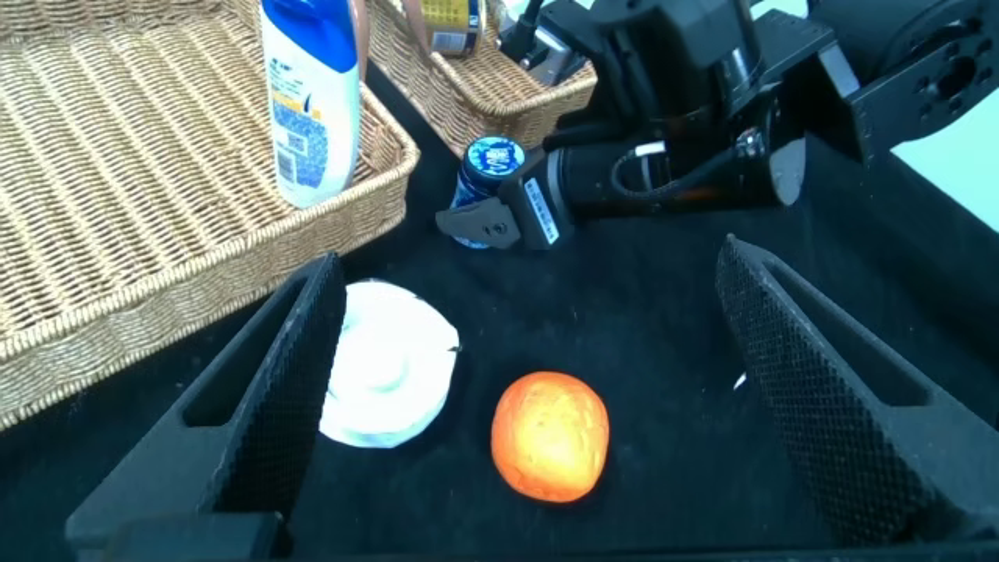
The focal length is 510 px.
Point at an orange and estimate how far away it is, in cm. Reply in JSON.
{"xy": [550, 422], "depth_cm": 28.3}
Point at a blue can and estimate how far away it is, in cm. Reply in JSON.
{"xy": [494, 155], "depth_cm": 36.0}
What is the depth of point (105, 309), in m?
0.254
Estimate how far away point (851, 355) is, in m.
0.080
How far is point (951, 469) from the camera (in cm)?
6.2
